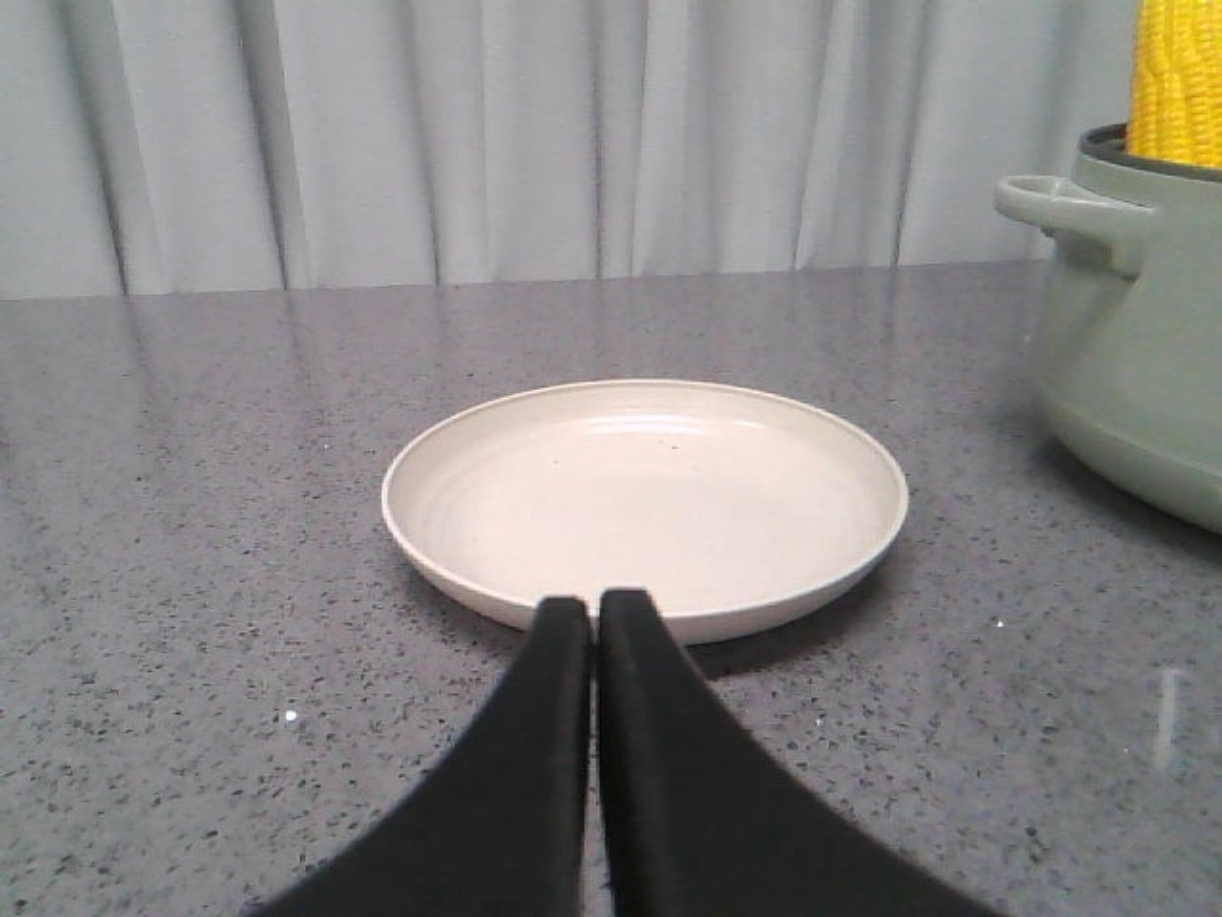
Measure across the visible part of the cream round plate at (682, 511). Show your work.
Real size ≈ 18.8 cm
Edges: (385, 482), (896, 532)
Size in the image = √((896 − 385)² + (532 − 482)²) = 513 px
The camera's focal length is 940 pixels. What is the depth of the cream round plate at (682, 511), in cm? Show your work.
Distance from the camera = focal length × real size / size in the image = 940 × 18.8 / 513 = 34.4 cm
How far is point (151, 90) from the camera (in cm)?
68.0
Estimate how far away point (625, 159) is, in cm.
73.5
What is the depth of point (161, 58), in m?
0.672
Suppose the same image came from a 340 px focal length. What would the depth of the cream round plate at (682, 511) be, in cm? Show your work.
Distance from the camera = focal length × real size / size in the image = 340 × 18.8 / 513 = 12.5 cm
